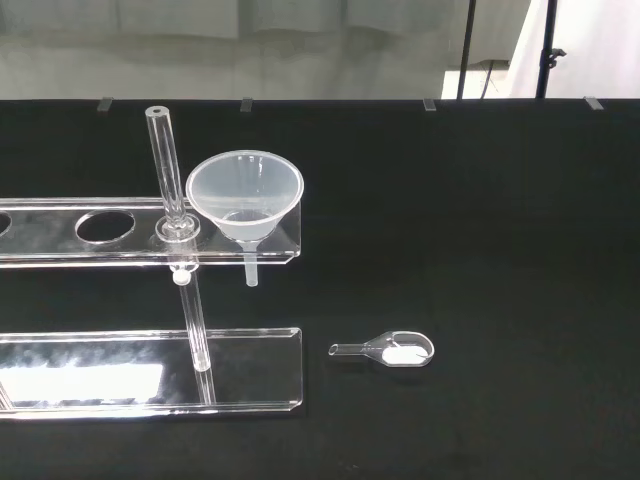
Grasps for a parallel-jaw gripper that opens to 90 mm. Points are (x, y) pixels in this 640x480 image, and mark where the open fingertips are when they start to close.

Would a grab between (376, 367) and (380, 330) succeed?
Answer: Yes

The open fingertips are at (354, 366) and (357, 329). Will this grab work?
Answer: No

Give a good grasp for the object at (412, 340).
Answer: [[393, 374], [403, 324]]

